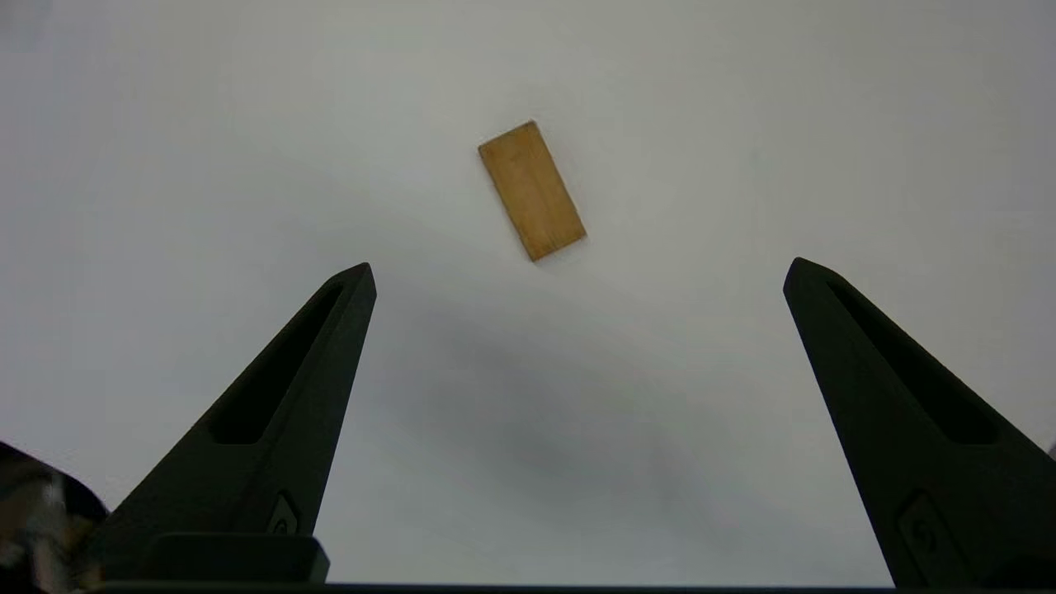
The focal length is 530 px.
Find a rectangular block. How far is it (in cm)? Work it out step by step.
Position in the image: (537, 200)
Edge pixels: (505, 133), (560, 248)
Apparent span = sqrt((560 - 505)^2 + (248 - 133)^2) = 127 px
Real span ≈ 6.3 cm
Distance = focal length * real span / apparent span = 530 * 6.3 / 127 = 26.3 cm
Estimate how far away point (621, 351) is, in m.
0.295
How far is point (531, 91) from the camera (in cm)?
28.1
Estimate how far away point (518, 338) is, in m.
0.290
